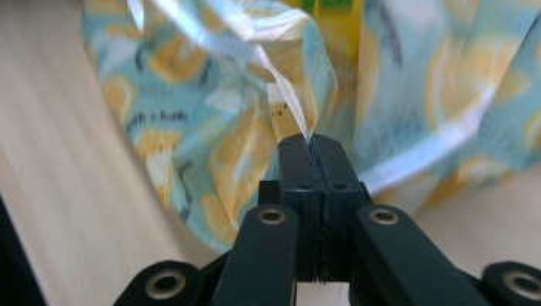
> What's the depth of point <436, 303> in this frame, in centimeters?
4.8 centimeters, roughly.
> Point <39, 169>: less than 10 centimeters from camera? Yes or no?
no
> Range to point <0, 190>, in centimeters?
Approximately 19.5 centimeters.
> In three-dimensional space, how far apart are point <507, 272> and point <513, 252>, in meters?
Estimated: 0.142 meters.
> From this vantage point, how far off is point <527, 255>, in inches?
Close to 6.5 inches.
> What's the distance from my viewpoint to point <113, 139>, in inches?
Maybe 8.2 inches.
